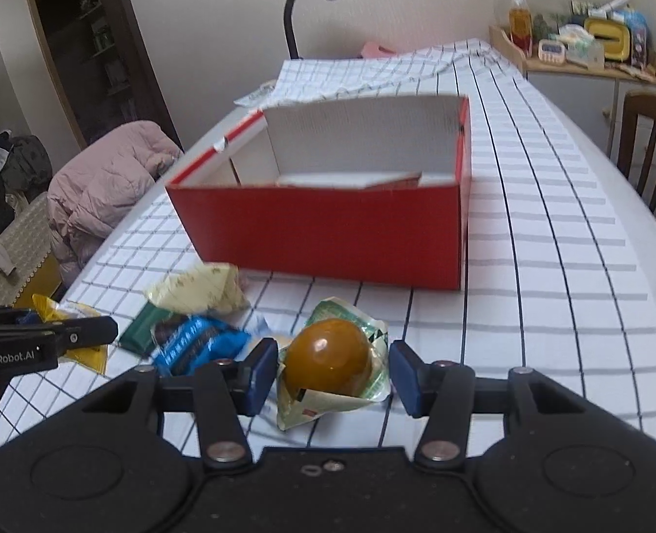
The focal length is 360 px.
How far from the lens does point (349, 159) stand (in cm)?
48.5

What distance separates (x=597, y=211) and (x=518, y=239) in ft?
0.407

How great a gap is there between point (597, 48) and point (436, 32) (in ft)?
1.748

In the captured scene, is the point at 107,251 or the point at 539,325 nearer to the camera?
the point at 539,325

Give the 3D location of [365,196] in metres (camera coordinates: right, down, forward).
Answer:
(0.027, -0.050, 0.257)

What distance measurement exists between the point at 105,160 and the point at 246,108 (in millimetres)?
556

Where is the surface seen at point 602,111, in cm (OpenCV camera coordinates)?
(76.1, -43.0, 73.1)

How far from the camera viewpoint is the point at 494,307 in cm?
28.1

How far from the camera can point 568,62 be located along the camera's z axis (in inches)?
28.80

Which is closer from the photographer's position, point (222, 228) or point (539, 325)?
point (539, 325)

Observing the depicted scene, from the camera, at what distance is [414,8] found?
0.943 metres

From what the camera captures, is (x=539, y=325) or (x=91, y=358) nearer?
(x=91, y=358)

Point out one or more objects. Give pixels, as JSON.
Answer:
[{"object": "clear-wrapped amber round pastry", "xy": [330, 357]}]

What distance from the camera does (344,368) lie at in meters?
0.134

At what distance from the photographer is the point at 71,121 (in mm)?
1756

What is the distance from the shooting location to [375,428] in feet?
0.755

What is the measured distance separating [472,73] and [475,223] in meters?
0.643

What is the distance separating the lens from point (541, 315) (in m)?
0.261
